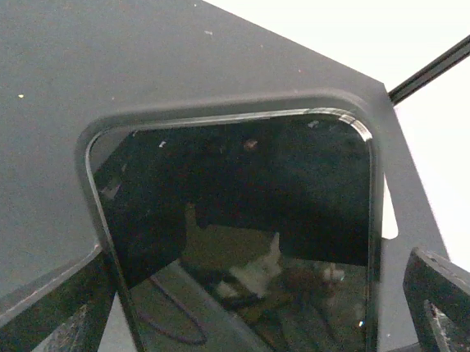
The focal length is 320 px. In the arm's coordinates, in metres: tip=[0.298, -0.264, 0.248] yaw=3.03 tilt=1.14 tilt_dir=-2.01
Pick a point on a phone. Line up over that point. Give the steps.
Phone: at (241, 196)
Spot straight below the gripper: (259, 268)
Error right in the image ≈ -0.017 m
Error up in the image ≈ 0.013 m
Image right, in the arm's axes = (cos(yaw), sin(yaw)) = (cos(3.03), sin(3.03)) = (-0.994, 0.111)
Image up, in the arm's axes = (-sin(yaw), cos(yaw)) = (-0.111, -0.994)
Move = error right · image right + error up · image up = -0.017 · (-0.994, 0.111) + 0.013 · (-0.111, -0.994) = (0.015, -0.015) m
Goal = tip + move = (0.298, -0.264) + (0.015, -0.015) = (0.313, -0.279) m
Length of the move = √(0.015² + (-0.015)²) = 0.021 m
Lined up before the move (within 0.02 m)? 0.021 ≥ 0.02, so no
